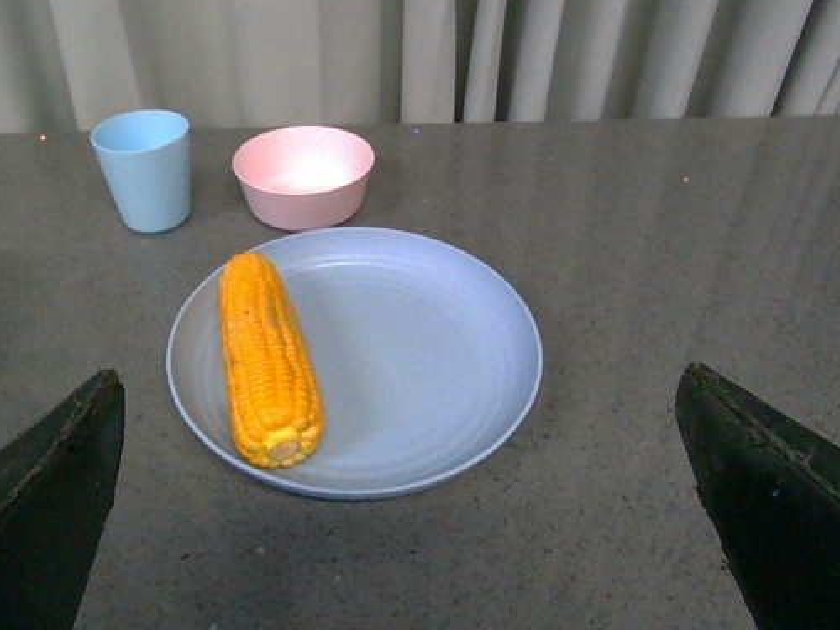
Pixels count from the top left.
Input: Can I get the width of the corn at (273, 393)?
Output: ~4.5 cm
Input: The cup at (128, 158): how long?
Output: ~10.1 cm
Input: Quick check: width of the cup at (128, 158)?
Output: ~6.4 cm
